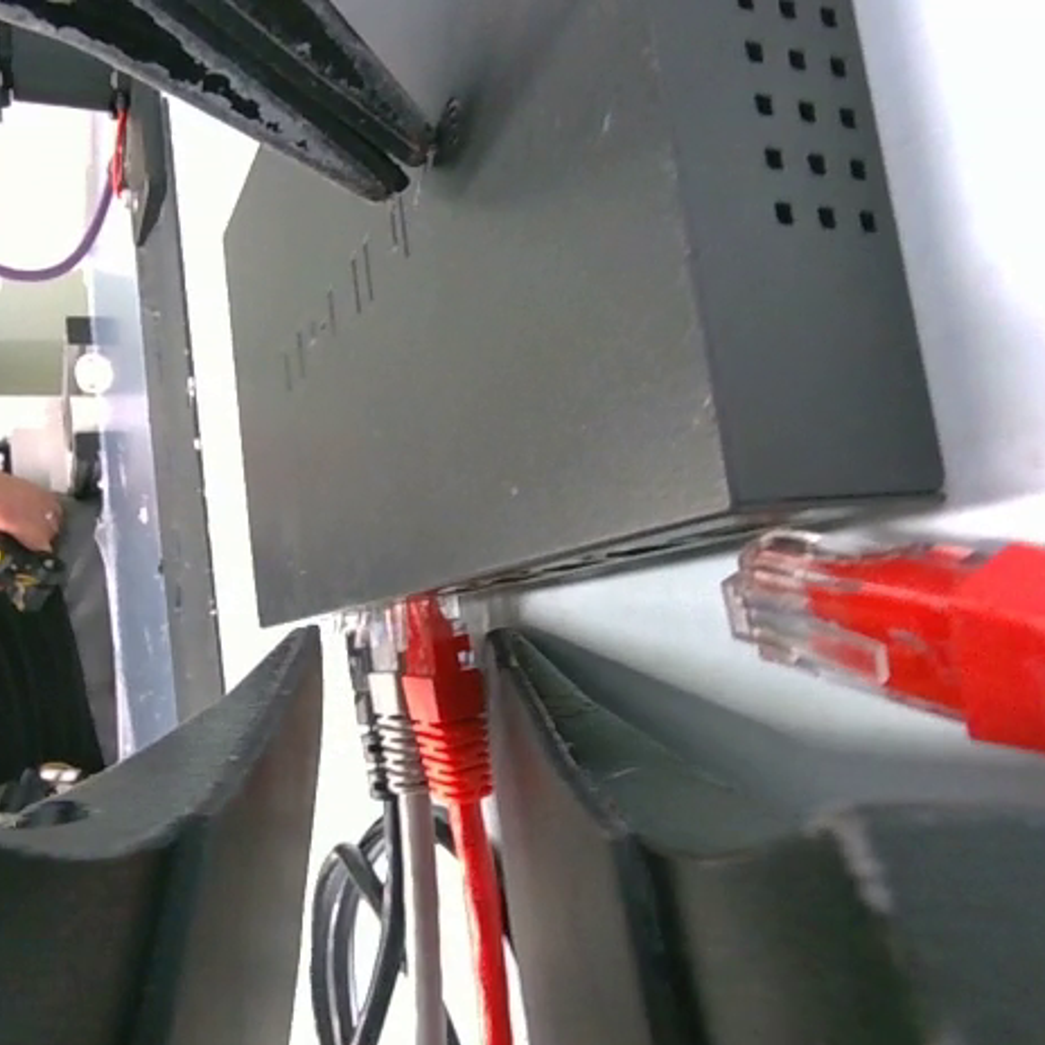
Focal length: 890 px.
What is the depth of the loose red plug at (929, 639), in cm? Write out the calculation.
Real span: about 1.5 cm
Endpoints: (917, 706), (947, 541)
Span in pixels = sqrt((947 - 917)^2 + (706 - 541)^2) = 168 px
Depth = focal length * real span / span in pixels = 890 * 1.5 / 168 = 7.9 cm
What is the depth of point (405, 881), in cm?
16.1
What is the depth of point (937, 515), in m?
0.081
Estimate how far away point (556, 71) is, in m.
0.088
